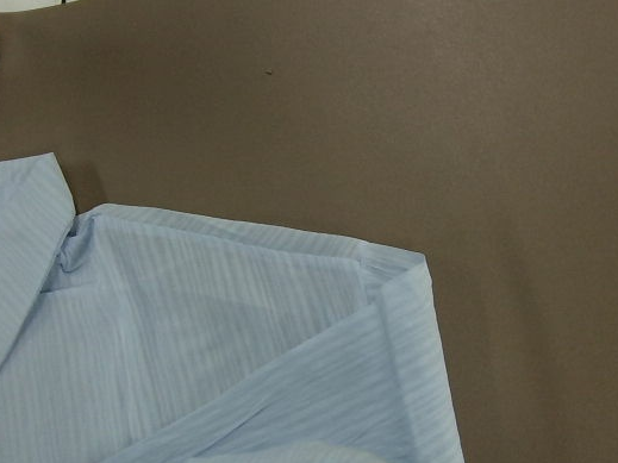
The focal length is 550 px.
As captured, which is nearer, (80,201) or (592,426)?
(592,426)

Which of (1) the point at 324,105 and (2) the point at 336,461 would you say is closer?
(2) the point at 336,461

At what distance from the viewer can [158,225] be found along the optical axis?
297 millimetres

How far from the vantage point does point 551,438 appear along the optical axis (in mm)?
252

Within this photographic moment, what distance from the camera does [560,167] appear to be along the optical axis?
269mm

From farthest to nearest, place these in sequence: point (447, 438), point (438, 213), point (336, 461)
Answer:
point (438, 213)
point (447, 438)
point (336, 461)

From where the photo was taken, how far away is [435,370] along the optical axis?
249mm

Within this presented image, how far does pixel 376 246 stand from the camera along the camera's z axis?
27.7cm

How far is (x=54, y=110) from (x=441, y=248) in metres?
0.23

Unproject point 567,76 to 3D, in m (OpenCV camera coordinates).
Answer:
(0.130, -0.078, 0.275)

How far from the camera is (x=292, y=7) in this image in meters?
0.30

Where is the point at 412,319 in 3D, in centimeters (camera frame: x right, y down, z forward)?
(4.7, 4.0, 25.1)

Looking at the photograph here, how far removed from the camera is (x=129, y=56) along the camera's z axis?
316 millimetres

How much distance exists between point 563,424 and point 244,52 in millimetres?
247

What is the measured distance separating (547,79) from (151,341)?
24.3 cm

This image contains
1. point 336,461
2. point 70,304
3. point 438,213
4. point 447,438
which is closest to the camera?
point 336,461

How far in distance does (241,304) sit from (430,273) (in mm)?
97

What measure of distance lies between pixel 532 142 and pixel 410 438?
0.507 feet

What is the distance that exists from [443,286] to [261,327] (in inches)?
3.67

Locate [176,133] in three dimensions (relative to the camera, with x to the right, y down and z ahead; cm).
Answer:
(-7.3, -5.4, 30.4)

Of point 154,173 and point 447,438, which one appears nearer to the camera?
point 447,438

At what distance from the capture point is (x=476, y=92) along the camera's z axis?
0.28 metres

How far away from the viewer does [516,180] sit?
0.891 feet
